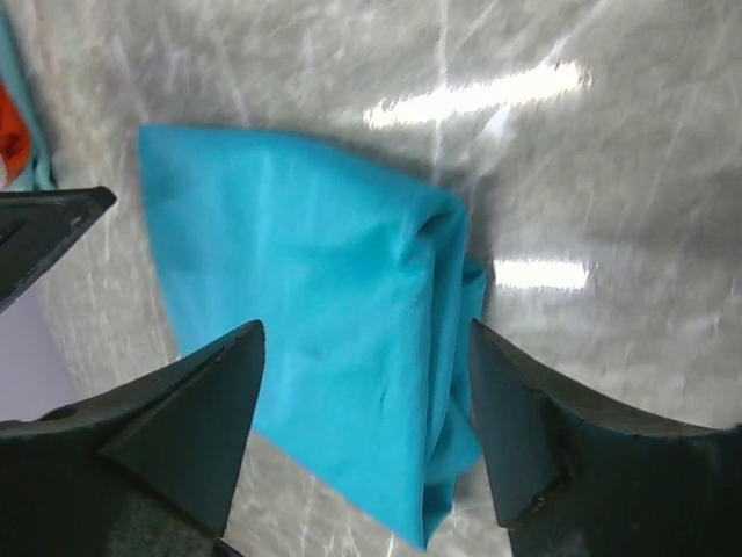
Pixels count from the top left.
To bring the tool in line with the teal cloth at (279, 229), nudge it left.
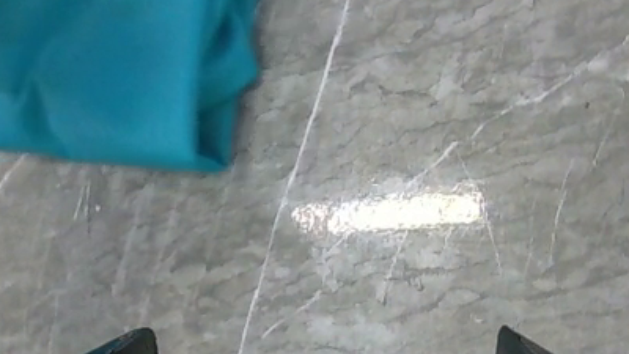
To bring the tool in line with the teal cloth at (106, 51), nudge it left.
